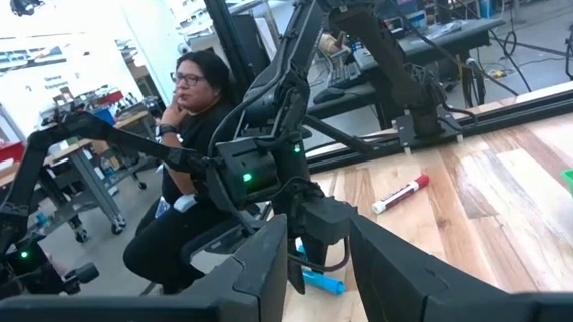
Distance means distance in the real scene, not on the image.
direct distance the point at [146, 177]–the point at [44, 204]: 1.33 metres
the point at [48, 35] z-depth: 4.15 metres
camera depth of the point at [71, 263]: 3.07 metres
